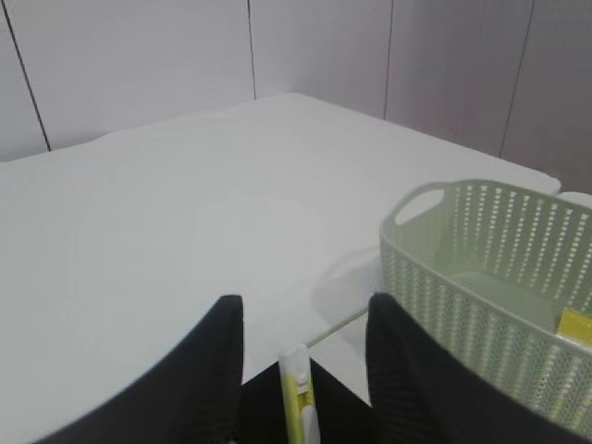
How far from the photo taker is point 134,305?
15.87 inches

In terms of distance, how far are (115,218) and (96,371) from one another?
230 mm

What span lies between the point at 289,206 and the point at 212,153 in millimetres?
212

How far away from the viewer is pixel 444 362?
8.5 cm

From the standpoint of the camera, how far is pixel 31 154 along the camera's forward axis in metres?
0.74

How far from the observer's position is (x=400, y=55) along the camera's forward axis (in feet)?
3.77

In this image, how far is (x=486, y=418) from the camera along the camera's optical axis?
0.07 m

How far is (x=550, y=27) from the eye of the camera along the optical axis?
53.03 inches

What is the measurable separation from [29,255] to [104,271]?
0.09m

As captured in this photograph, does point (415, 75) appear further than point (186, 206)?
Yes

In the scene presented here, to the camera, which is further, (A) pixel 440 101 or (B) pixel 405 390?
(A) pixel 440 101

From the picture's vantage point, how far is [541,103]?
4.769 feet

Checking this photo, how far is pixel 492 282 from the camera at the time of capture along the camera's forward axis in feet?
1.37

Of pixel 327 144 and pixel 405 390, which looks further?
pixel 327 144

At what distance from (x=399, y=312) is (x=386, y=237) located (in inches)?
8.97

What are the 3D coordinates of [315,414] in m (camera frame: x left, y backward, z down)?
(-0.009, -0.214, 0.097)

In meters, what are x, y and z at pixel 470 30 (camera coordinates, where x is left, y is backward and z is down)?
(-0.482, -1.273, -0.489)

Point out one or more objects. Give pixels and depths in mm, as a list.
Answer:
- yellow-and-white knife (298, 399): 211 mm
